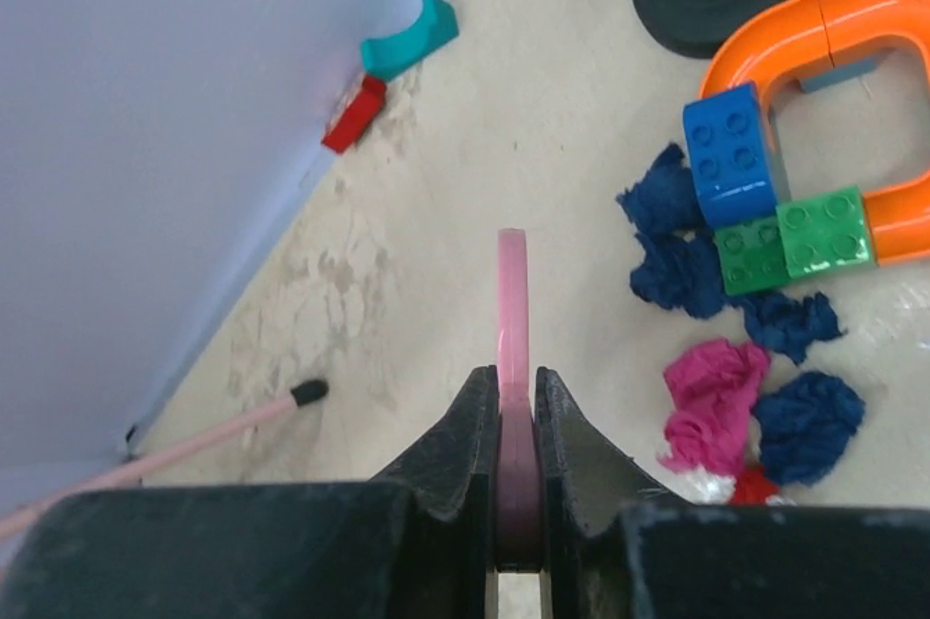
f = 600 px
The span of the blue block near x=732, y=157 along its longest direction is 5.8 cm.
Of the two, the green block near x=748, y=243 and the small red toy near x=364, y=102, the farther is the small red toy.
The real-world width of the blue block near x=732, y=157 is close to 3.3 cm.
